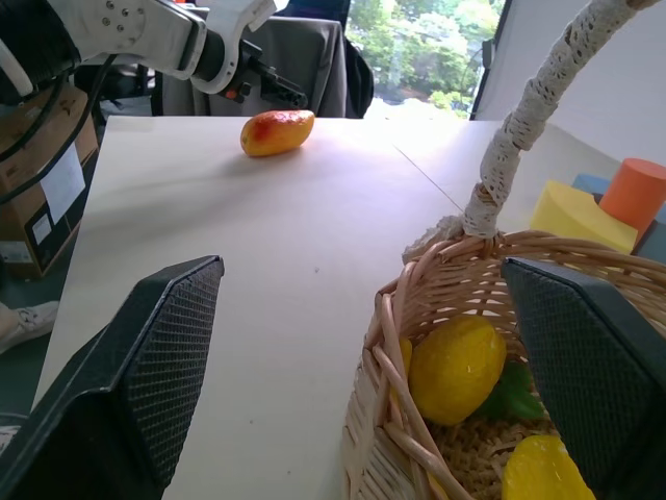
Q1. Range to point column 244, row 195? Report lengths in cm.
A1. Depth: 46.5 centimeters.

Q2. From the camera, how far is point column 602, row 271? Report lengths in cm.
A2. Maybe 23.1 centimeters.

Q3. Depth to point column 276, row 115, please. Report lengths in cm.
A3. 53.7 centimeters, roughly.

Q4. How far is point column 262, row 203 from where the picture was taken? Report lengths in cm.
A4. About 45.6 centimeters from the camera.

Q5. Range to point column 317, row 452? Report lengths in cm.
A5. Maybe 23.6 centimeters.

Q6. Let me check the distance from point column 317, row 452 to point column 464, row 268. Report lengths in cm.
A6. About 13.5 centimeters.

